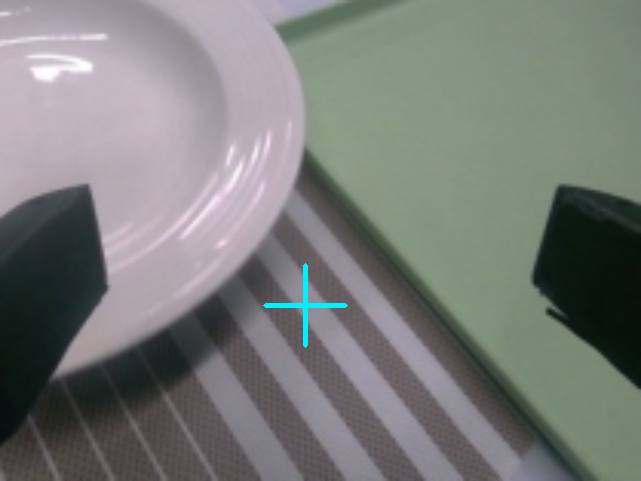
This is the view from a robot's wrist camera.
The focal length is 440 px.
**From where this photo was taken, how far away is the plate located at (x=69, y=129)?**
180 mm or so.

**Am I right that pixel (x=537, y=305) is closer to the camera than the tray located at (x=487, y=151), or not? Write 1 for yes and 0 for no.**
1

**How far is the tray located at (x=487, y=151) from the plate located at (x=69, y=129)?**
It's about 203 mm.

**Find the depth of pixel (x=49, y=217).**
Maybe 68 mm.

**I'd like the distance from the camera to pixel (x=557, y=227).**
Around 85 mm.

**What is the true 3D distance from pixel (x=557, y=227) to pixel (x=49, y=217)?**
Straight line: 91 mm.

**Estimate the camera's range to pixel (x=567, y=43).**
Roughly 290 mm.

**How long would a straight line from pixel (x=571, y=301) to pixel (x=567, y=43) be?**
Roughly 273 mm.

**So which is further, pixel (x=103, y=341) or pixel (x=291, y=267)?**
Pixel (x=291, y=267), I'd say.

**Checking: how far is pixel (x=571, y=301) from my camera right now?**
It's 84 mm away.

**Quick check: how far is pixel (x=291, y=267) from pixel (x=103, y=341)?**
About 81 mm, straight-line.

